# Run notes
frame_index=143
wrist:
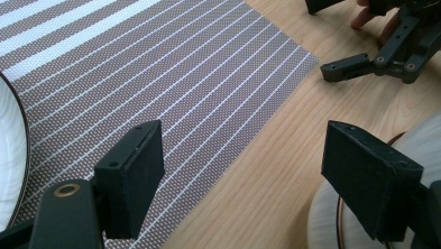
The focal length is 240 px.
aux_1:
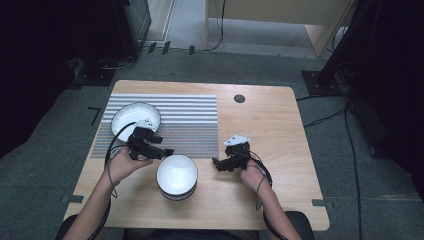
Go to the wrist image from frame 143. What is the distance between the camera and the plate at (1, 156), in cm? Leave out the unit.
14.1
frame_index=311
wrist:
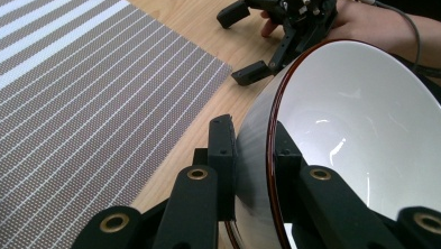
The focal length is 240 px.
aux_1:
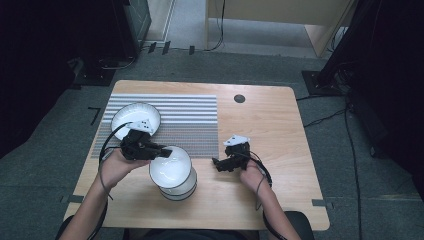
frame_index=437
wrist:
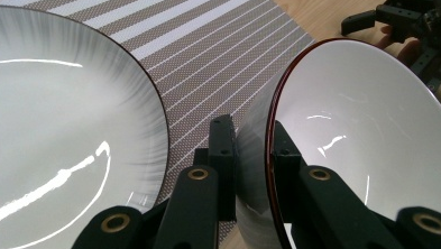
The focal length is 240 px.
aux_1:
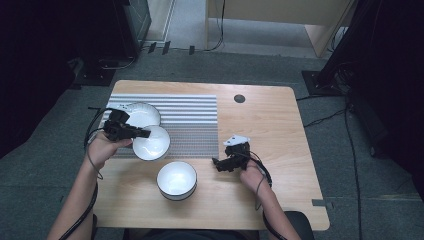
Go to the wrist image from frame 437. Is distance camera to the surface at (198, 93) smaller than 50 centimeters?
Yes.
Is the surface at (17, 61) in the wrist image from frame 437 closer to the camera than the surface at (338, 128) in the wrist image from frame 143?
No.
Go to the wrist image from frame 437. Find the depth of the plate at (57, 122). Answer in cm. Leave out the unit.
16.5
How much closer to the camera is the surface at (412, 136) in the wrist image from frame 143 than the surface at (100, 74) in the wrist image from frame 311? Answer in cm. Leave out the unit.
14.1
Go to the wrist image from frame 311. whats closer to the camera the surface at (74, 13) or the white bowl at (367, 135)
white bowl at (367, 135)
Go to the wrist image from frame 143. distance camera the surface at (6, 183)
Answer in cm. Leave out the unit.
13.3
